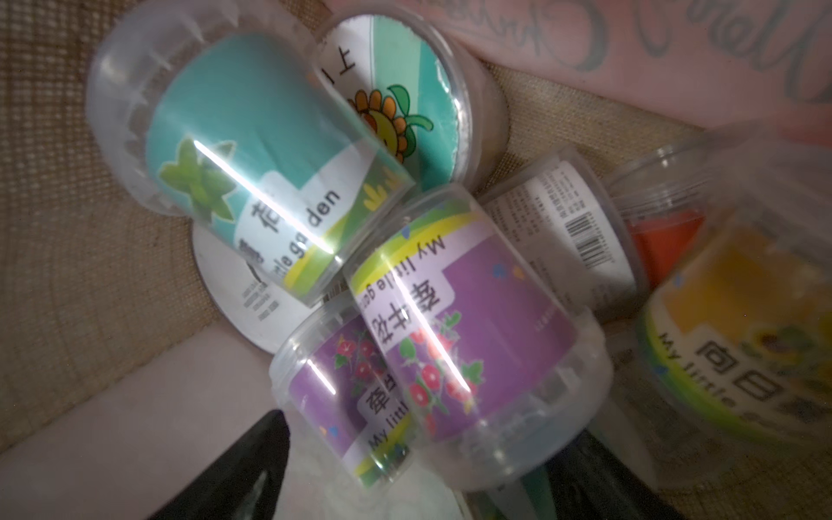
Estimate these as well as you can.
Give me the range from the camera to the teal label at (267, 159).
7.8 centimetres
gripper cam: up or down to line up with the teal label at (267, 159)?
Up
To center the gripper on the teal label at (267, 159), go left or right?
Left
